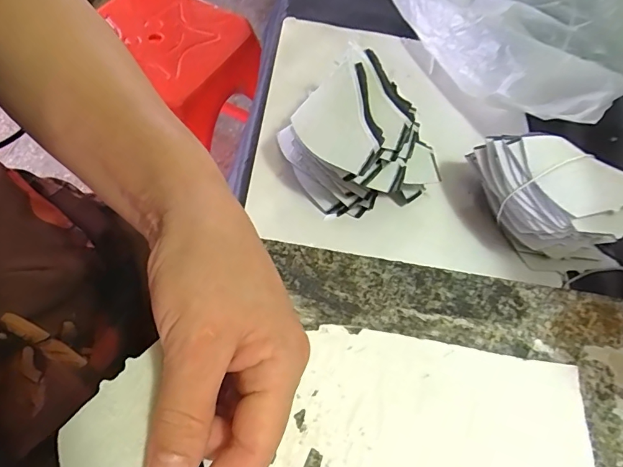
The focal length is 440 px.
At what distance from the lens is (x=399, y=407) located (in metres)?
0.268

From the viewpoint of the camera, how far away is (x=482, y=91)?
41.6 cm

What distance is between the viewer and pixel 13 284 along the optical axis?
30.9 centimetres

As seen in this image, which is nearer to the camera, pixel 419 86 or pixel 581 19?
pixel 581 19

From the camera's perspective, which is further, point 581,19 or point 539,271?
point 581,19

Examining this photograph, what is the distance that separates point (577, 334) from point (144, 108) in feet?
1.013

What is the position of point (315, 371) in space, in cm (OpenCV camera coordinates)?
(0.2, 8.5, 27.1)

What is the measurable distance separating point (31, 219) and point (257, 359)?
0.929 ft

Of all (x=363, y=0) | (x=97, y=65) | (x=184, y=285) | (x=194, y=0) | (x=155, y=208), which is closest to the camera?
(x=184, y=285)

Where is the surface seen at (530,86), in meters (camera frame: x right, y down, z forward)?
(0.189, -0.127, 0.383)

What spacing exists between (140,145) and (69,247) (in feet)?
0.693

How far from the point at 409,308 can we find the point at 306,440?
0.108 m

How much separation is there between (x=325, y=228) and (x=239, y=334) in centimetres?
19.1

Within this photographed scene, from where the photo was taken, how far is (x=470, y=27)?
1.345 ft

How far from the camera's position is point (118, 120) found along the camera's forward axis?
22.1 cm

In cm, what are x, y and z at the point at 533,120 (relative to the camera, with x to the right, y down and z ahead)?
(19.3, -9.8, 38.6)

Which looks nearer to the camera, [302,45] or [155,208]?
[155,208]

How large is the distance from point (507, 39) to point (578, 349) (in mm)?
264

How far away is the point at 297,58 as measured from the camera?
463mm

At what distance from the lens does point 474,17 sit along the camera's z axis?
410 millimetres

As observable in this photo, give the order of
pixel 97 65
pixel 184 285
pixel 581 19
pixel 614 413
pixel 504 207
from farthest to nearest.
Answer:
pixel 581 19
pixel 504 207
pixel 614 413
pixel 97 65
pixel 184 285

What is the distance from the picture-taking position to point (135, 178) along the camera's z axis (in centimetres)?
21.4

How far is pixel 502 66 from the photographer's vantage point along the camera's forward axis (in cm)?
39.2
